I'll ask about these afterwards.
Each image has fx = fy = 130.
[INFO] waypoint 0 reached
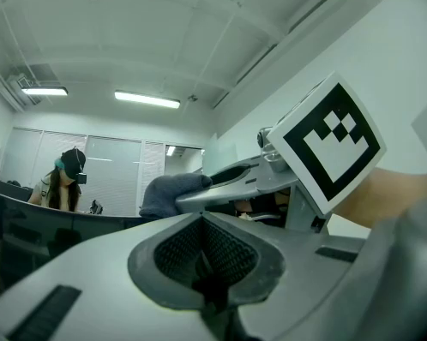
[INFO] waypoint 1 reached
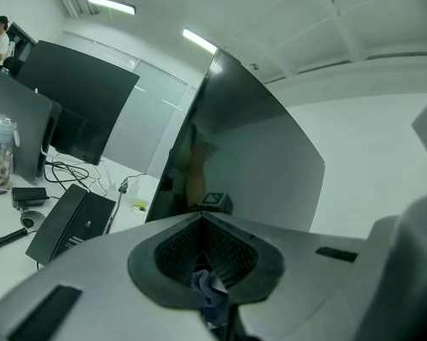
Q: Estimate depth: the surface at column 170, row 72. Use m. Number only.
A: 2.11
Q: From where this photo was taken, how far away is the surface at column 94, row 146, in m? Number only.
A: 0.33
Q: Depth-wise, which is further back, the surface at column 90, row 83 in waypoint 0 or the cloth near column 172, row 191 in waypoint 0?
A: surface at column 90, row 83 in waypoint 0
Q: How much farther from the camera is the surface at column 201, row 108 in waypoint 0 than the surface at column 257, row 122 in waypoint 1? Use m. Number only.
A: 3.09
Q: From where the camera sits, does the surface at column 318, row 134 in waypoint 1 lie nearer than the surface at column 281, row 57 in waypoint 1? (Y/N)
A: Y
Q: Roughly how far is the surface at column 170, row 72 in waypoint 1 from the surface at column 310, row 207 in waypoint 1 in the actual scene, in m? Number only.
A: 2.98
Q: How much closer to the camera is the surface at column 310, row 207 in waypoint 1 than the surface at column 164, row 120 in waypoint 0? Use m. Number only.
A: 2.30
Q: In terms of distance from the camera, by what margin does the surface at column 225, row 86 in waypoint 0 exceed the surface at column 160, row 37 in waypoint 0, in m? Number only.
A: 1.16
